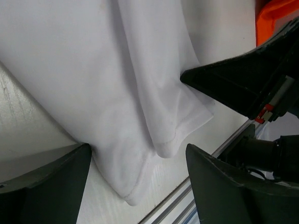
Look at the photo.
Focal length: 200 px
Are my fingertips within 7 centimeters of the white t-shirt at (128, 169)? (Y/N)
Y
